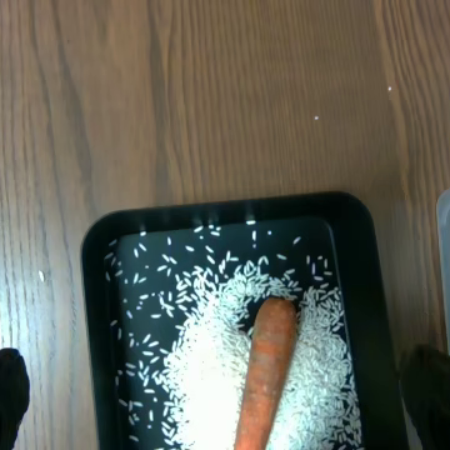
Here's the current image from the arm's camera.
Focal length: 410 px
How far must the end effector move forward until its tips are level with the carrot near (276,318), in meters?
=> 0.137
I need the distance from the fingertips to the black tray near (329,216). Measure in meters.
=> 0.224
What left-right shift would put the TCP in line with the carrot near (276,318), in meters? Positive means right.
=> 0.042
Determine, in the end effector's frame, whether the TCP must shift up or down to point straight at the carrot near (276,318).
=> down
